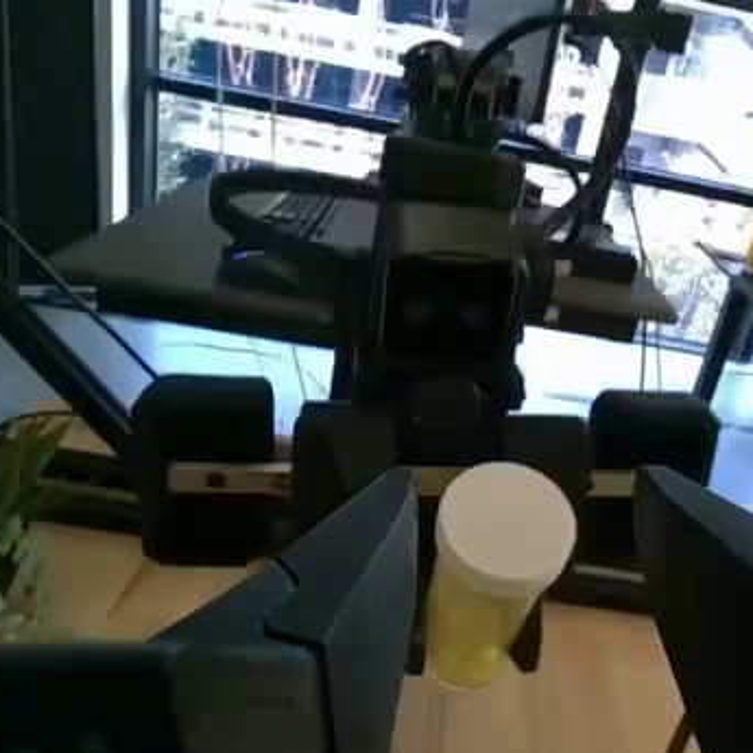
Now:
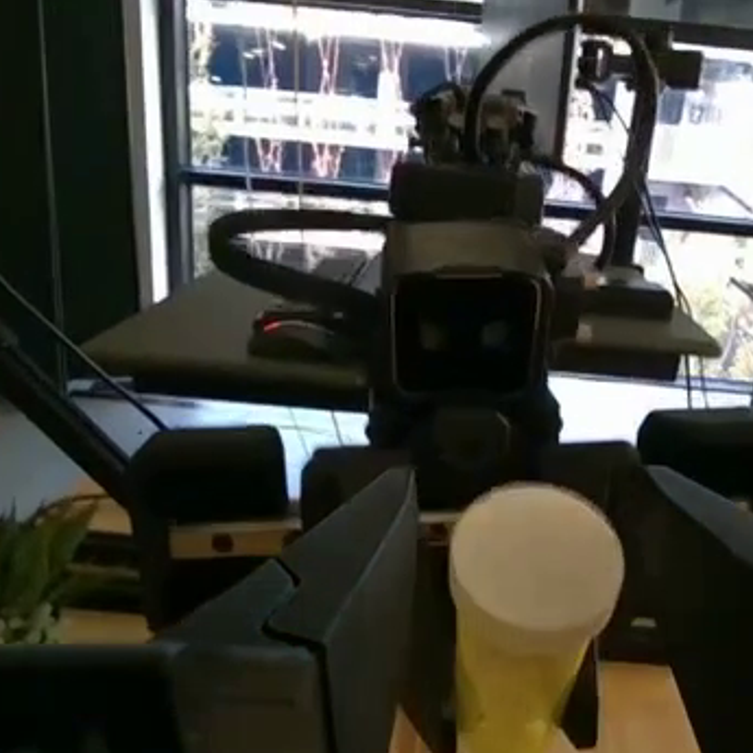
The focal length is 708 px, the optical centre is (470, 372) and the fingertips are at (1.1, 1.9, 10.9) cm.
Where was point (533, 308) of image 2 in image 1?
[510, 294]
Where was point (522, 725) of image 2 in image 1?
[479, 651]
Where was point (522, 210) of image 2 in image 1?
[505, 195]
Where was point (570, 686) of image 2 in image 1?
[522, 622]
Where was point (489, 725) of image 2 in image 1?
[452, 651]
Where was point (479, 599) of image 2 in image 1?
[460, 553]
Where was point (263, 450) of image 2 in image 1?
[257, 401]
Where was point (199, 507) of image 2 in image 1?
[196, 448]
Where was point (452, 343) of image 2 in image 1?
[436, 319]
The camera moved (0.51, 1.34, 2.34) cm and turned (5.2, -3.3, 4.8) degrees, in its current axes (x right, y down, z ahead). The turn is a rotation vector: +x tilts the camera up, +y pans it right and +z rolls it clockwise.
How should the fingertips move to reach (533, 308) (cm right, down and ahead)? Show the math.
Same point in image 1: (510, 294)
Lens distortion: small
Without the rotation = (510, 294) rotated by (-5.2, 3.3, -4.8) degrees = (547, 354)
Disparity in y = 354 - 308 = 46 px
Pixels from centre = 354 - 372 = -18 px
Depth = (focal length * move down - pixels from centre * move ahead) / disparity = (708 * 1.34 - (-18) * 2.34) / 46 = (948.72 - (-42.12)) / 46 = 990.84 / 46 = 21.5 cm
Right of the camera = (x - centre x) * depth / focal length = (533 - 470) * 21.5 / 708 = 1.9 cm
Down from the camera = (y - centre y) * depth / focal length = (308 - 372) * 21.5 / 708 = -1.9 cm
Offset = (right, down, depth) - fingertips = (1.9, -1.9, 21.5) - (1.1, 1.9, 10.9) = (0.8, -3.8, 10.6) cm
Between the fingers? no
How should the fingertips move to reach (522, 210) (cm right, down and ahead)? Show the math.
Same point in image 1: (505, 195)
Lens distortion: small
Without the rotation = (505, 195) rotated by (-5.2, 3.3, -4.8) degrees = (533, 257)
Disparity in y = 257 - 210 = 47 px
Pixels from centre = 257 - 372 = -115 px
Depth = (focal length * move down - pixels from centre * move ahead) / disparity = (708 * 1.34 - (-115) * 2.34) / 47 = (948.72 - (-269.1)) / 47 = 1217.82 / 47 = 25.9 cm
Right of the camera = (x - centre x) * depth / focal length = (522 - 470) * 25.9 / 708 = 1.9 cm
Down from the camera = (y - centre y) * depth / focal length = (210 - 372) * 25.9 / 708 = -5.9 cm
Offset = (right, down, depth) - fingertips = (1.9, -5.9, 25.9) - (1.1, 1.9, 10.9) = (0.8, -7.8, 15.0) cm
Between the fingers? no
